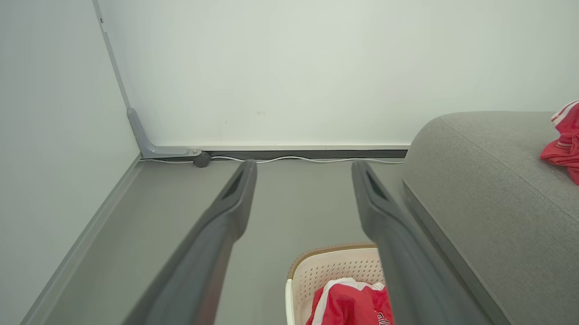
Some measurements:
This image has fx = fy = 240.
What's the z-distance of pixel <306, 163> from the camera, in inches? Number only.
36.7

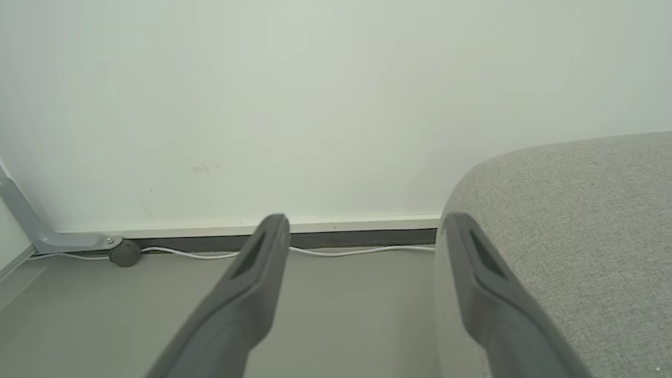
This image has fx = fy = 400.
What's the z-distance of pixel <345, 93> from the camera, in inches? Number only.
26.1

